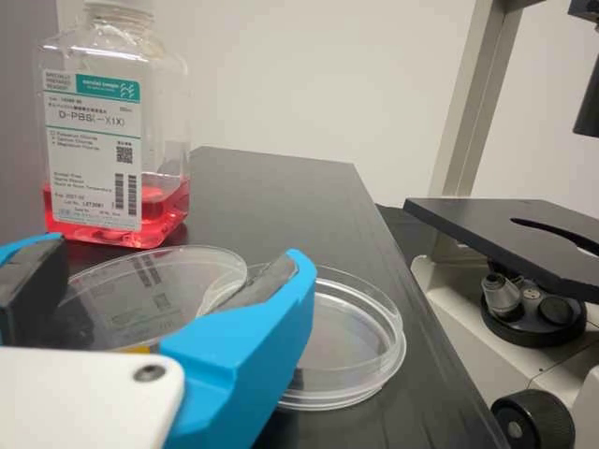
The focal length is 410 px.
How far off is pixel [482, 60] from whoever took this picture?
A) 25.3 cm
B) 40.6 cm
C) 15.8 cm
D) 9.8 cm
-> B
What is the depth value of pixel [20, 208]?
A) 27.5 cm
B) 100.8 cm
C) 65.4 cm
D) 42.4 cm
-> A
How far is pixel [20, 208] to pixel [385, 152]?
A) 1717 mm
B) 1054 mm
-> B
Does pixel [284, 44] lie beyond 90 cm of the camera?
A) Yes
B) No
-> A
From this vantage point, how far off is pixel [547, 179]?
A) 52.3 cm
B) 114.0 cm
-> B
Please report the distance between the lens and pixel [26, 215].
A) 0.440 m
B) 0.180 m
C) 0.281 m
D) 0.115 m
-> C
